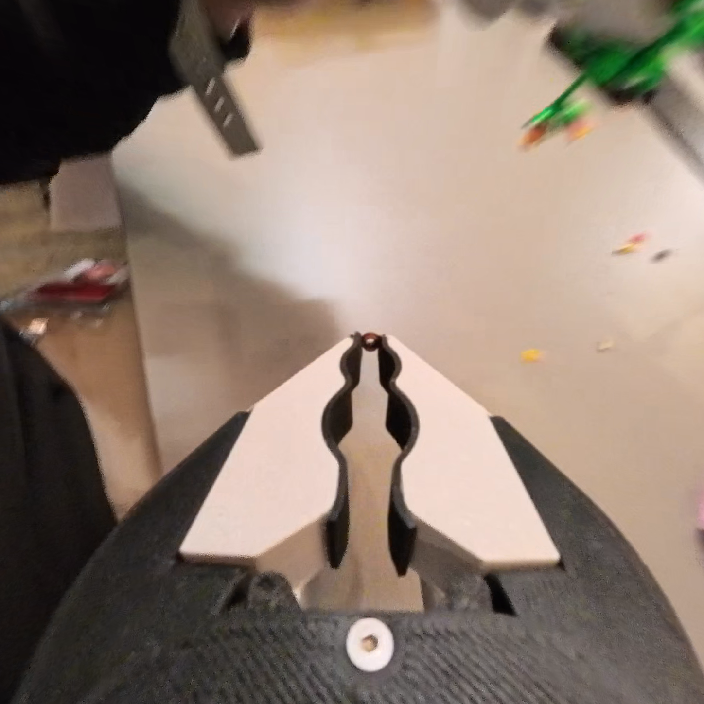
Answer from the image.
<question>Which is farther away in this picture, pixel (180, 204) or pixel (182, 485)?</question>
<answer>Pixel (180, 204)</answer>
<question>I want to know how far pixel (366, 366) is from pixel (346, 153).</question>
<answer>8.1 inches</answer>
<question>Estimate the true distance between pixel (483, 2) and pixel (300, 383).</question>
<answer>5.4 inches</answer>
